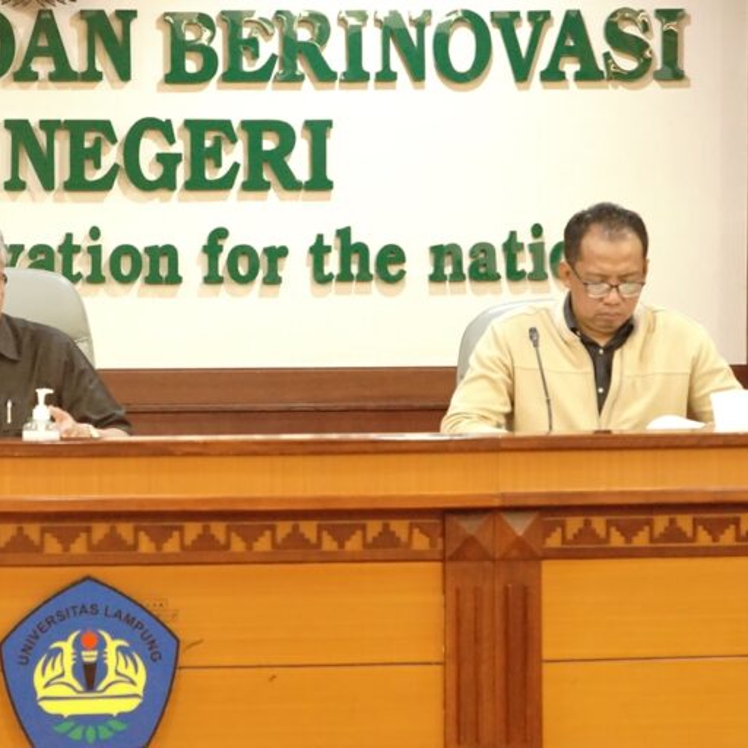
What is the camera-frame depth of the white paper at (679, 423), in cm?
602.0
